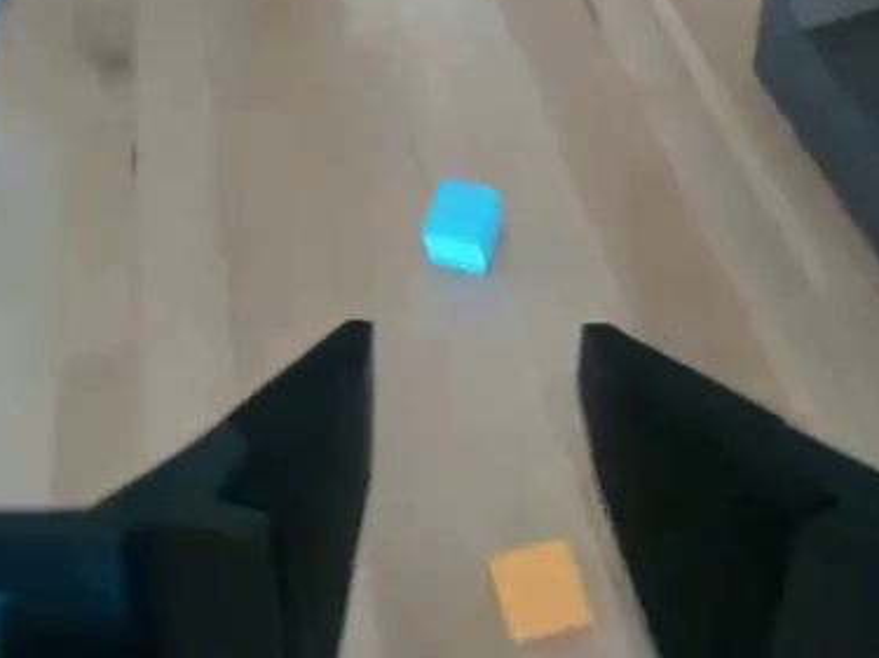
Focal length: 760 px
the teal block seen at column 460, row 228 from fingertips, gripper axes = right by 1.8 cm / down by 6.6 cm / forward by 24.3 cm
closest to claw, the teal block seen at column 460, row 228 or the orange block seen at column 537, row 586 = the orange block
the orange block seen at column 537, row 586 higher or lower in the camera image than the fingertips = lower
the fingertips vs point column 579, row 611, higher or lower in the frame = higher
